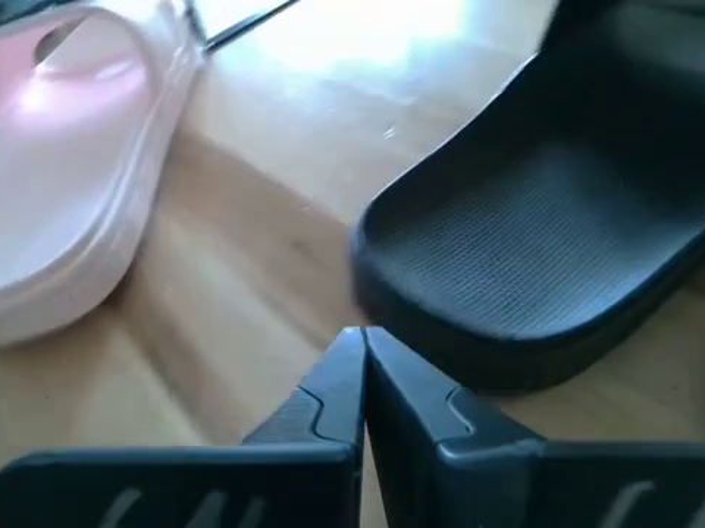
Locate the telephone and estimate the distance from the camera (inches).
I don't see any telephone in this image.

Locate the black slide with one point.
(579,251)

Give a pixel on the pink slide, and its distance along the optical axis in inches.
(63,175), 7.9 inches

Identify whichever of point (651,37) and point (695,329) lies farther from the camera. Tell me briefly.
Point (651,37) is deeper.

